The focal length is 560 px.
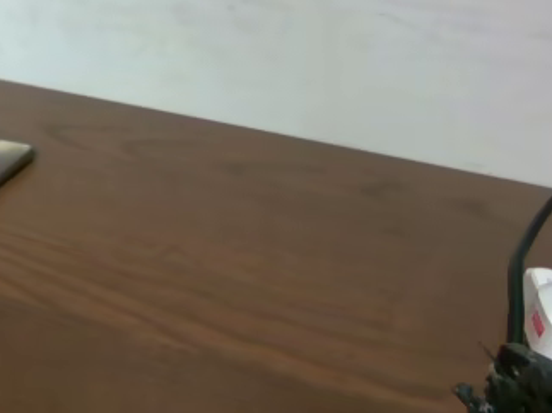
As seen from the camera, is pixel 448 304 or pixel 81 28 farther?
pixel 81 28

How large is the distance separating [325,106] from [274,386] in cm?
35.8

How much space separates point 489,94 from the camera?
56.8 centimetres

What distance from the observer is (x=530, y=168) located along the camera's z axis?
1.952 ft

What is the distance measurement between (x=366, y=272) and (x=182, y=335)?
155mm

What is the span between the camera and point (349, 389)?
1.062ft

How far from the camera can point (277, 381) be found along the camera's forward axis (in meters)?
0.319

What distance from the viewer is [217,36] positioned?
587 millimetres

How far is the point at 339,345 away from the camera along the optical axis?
0.353 meters

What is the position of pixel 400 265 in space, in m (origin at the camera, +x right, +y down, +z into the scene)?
(0.093, 0.045, 0.441)

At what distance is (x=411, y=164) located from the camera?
1.986 ft

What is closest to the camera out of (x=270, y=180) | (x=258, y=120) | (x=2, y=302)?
(x=2, y=302)

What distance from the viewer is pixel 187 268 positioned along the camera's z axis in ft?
1.290

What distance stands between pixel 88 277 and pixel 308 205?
0.689ft

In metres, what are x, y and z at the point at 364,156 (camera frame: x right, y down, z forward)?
(0.091, -0.053, 0.607)

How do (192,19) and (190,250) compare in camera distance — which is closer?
(190,250)

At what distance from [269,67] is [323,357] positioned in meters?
0.348

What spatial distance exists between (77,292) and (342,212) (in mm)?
243

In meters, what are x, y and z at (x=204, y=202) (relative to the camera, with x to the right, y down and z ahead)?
(-0.063, -0.004, 0.478)

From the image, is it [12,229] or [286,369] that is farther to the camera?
[12,229]

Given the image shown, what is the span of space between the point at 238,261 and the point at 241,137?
224 millimetres

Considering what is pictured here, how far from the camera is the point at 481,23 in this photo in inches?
21.22

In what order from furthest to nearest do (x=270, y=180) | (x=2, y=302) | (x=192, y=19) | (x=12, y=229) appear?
(x=192, y=19)
(x=270, y=180)
(x=12, y=229)
(x=2, y=302)
